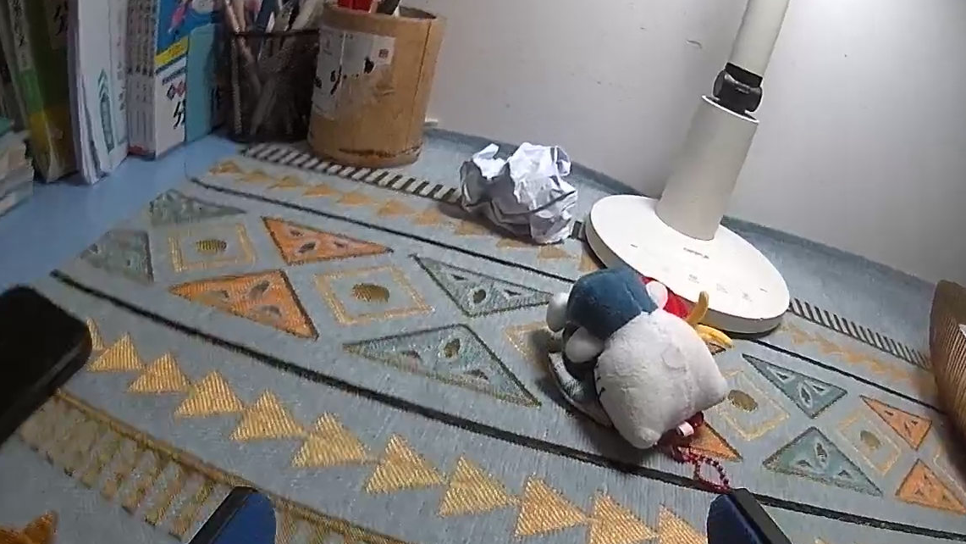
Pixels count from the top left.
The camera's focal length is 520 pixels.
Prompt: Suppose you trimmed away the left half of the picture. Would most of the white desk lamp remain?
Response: Yes.

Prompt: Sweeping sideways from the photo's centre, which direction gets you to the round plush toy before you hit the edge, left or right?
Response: Right.

